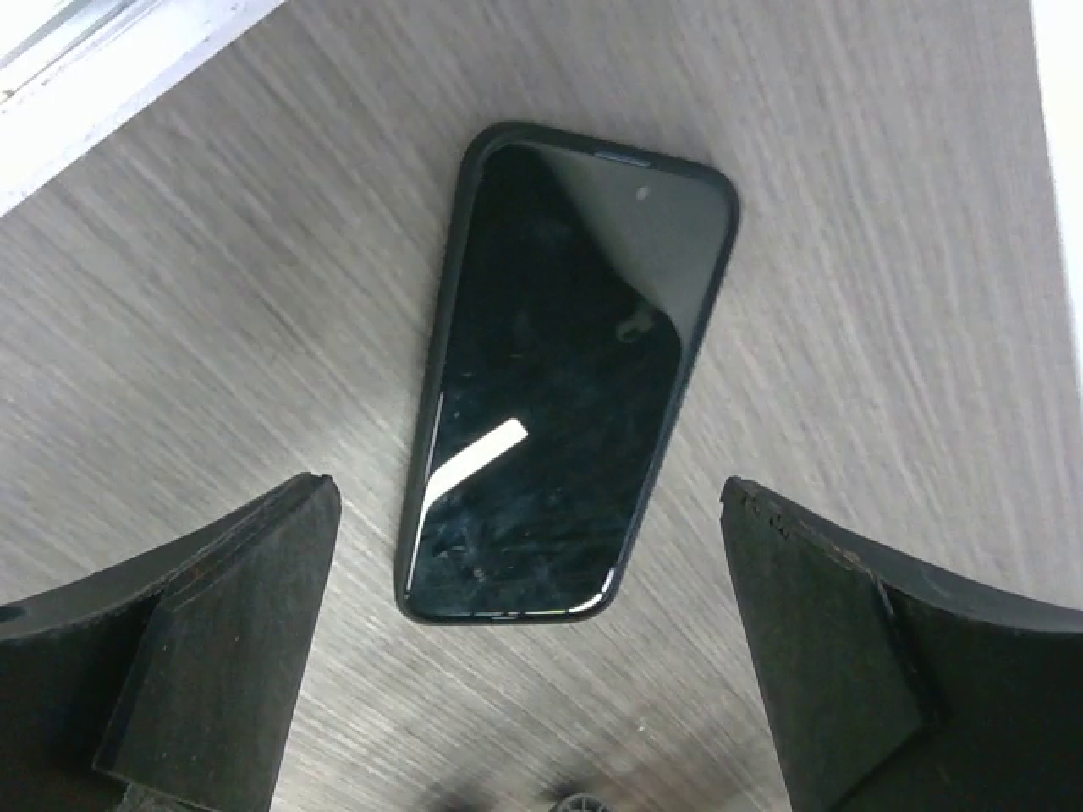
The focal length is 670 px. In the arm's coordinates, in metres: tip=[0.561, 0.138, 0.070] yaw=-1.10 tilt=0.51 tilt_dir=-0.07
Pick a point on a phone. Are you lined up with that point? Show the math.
Phone: at (567, 381)
Where the gripper would land: (484, 407)
Error right in the picture ≈ 0.025 m
Error up in the picture ≈ 0.005 m
Picture right, in the arm's axes = (cos(yaw), sin(yaw)) = (cos(-1.10), sin(-1.10)) = (0.454, -0.891)
Picture up, in the arm's axes = (-sin(yaw), cos(yaw)) = (0.891, 0.454)
Move = error right * picture right + error up * picture up = 0.025 * (0.454, -0.891) + 0.005 * (0.891, 0.454) = (0.016, -0.020) m
Target = tip + move = (0.561, 0.138) + (0.016, -0.020) = (0.577, 0.118) m
Distance to move = sqrt(0.016^2 + (-0.020)^2) = 0.026 m
Lined up (within 0.02 m)? 0.026 >= 0.02, so no
